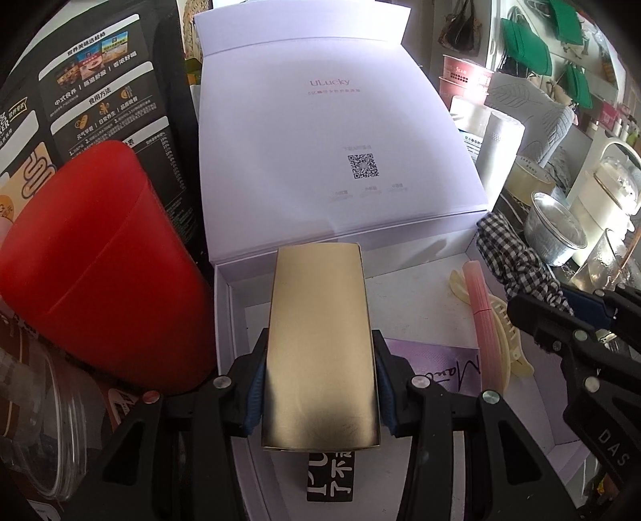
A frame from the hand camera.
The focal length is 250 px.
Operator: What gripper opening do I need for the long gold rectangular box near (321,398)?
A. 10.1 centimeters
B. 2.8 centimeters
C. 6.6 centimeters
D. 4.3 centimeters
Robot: D
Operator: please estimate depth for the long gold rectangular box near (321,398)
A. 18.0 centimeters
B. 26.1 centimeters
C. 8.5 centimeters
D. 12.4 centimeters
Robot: C
